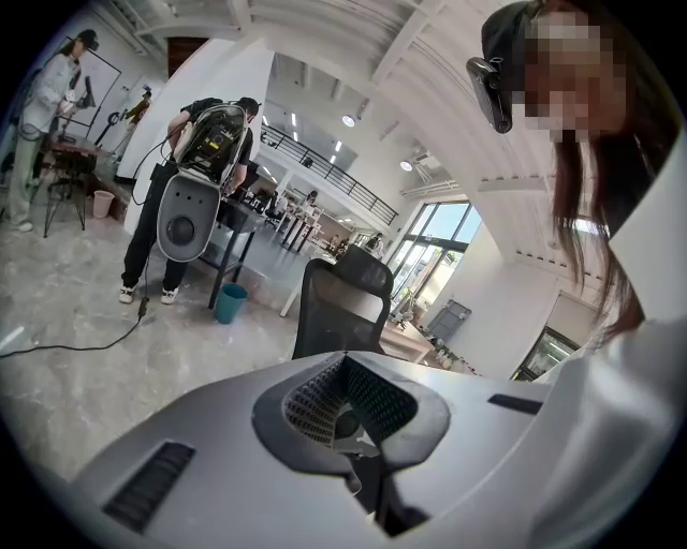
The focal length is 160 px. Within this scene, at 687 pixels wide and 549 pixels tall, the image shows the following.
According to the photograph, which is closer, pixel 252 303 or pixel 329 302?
pixel 329 302

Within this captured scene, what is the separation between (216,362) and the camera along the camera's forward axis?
2.685ft

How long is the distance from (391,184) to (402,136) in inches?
84.99

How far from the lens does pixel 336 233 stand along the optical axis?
7.084m

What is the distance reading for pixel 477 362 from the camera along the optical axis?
2.400 meters

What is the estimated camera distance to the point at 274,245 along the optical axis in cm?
341.5

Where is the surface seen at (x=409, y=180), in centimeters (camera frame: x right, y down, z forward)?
(311.1, -437.7, 674.2)

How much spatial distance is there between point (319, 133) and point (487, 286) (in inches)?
319.38

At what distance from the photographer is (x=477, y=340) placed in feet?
8.605

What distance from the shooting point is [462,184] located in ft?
6.366

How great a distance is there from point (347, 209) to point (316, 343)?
7089 millimetres

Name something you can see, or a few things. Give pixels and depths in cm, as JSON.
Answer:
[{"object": "chair", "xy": [340, 306], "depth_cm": 71.9}, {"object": "teal bin", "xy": [231, 301], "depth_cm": 110.1}]

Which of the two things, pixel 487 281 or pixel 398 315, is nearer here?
pixel 398 315

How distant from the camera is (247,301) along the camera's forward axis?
5.375 ft

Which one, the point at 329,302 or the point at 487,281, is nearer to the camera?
the point at 329,302

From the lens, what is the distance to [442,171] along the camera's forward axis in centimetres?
516.7

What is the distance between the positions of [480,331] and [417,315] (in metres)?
1.755

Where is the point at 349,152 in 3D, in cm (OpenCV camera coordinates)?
(26.2, -536.8, 624.2)
